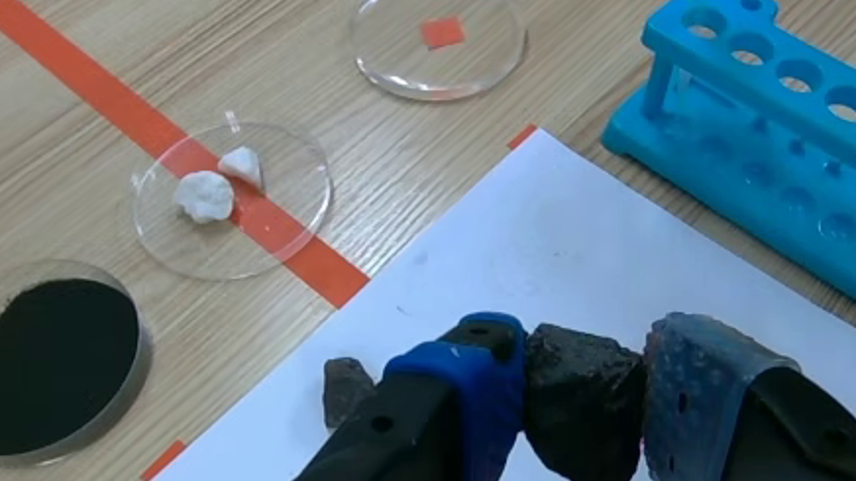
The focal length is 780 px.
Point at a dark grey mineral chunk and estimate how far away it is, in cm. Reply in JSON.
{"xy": [584, 381], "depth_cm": 13.7}
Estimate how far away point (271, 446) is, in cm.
30.2
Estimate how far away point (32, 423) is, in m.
0.30
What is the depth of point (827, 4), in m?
0.42
